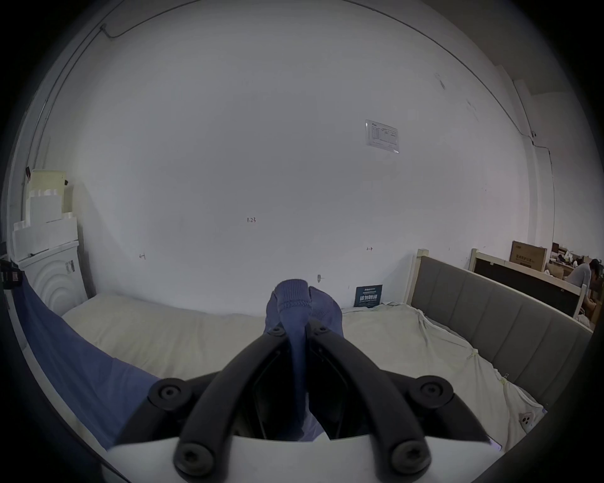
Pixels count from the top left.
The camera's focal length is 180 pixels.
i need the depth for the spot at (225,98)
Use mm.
657 mm

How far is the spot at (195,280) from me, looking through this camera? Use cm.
79.5 cm

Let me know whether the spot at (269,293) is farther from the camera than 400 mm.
yes

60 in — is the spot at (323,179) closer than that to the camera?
yes

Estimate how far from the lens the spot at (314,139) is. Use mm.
776 mm

